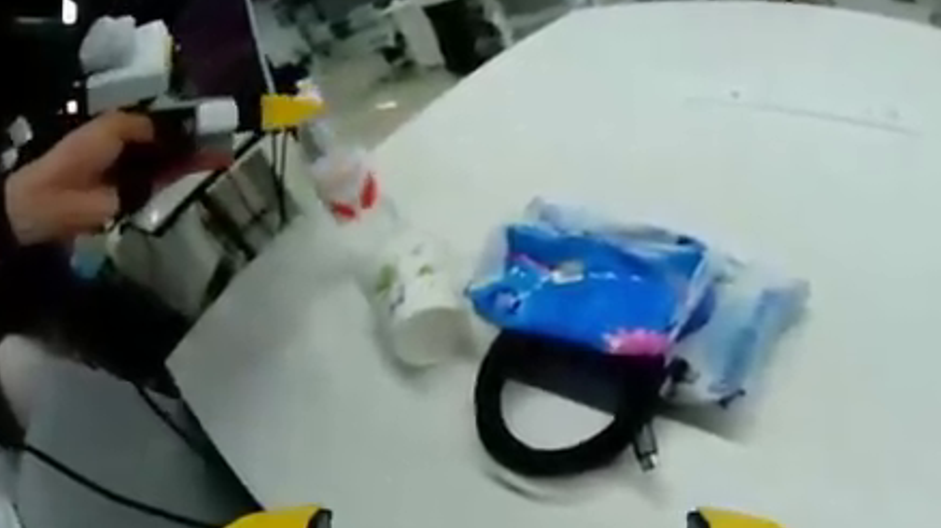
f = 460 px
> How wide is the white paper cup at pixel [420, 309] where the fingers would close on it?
5.5 centimetres
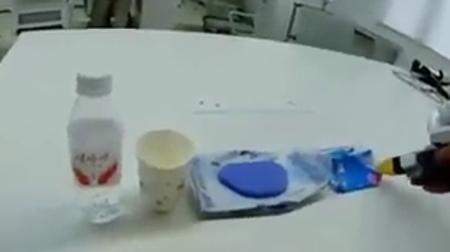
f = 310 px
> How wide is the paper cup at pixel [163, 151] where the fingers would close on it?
5.2 centimetres
